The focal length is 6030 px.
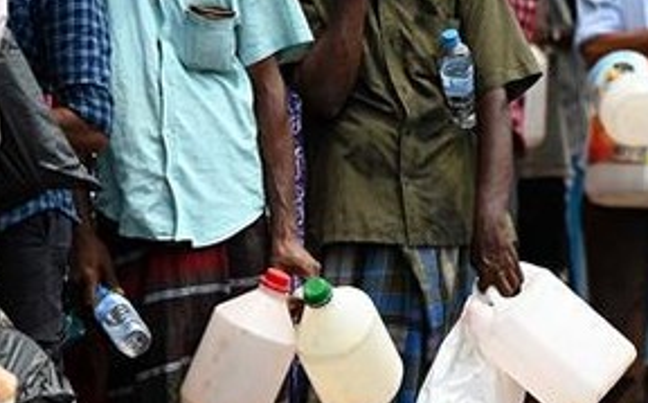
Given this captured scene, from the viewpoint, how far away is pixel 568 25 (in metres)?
20.6

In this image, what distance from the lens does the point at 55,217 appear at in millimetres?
12660

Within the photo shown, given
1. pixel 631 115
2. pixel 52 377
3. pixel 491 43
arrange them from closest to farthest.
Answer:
pixel 52 377
pixel 491 43
pixel 631 115

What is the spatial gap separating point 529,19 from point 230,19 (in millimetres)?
5754

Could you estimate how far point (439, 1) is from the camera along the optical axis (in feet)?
46.9

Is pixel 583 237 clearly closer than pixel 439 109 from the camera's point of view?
No

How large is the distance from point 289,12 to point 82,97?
1.09m

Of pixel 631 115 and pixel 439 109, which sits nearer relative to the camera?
pixel 439 109

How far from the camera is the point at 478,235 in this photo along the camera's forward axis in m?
14.2

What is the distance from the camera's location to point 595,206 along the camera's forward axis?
65.1 ft

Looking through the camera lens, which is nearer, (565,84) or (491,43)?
(491,43)

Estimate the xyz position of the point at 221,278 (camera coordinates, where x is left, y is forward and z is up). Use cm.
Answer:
(23, 1374, -17)

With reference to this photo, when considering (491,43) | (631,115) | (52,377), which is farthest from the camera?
(631,115)

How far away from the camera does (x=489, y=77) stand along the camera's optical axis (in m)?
14.2

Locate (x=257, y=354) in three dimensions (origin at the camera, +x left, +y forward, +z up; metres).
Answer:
(0.15, 13.33, -0.34)

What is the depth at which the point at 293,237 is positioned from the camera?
13821 millimetres

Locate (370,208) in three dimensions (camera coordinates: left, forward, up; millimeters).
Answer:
(-109, 14199, -16)

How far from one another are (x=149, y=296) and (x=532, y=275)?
39.5 inches

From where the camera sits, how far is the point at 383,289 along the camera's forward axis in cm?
1420

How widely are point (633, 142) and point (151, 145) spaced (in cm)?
547

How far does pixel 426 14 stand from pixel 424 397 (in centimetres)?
96

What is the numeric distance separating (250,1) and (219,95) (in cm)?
25

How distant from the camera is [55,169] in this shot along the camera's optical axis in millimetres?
12191
